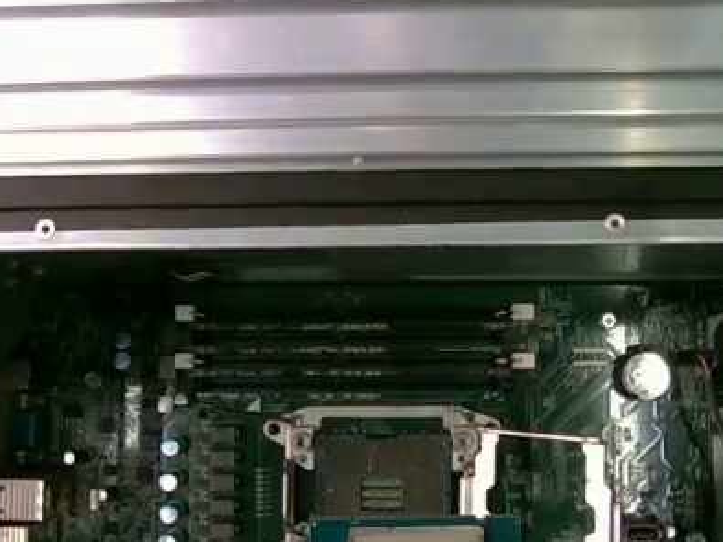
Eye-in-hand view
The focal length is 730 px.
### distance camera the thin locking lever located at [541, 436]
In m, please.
Looks like 0.309 metres.

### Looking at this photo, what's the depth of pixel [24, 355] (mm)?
311 millimetres.

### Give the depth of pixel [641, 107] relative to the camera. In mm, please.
Its depth is about 347 millimetres.

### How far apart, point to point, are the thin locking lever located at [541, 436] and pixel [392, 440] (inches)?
It's about 2.5 inches.

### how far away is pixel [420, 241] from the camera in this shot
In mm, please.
That's 175 millimetres.

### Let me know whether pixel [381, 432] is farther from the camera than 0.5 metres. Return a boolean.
false

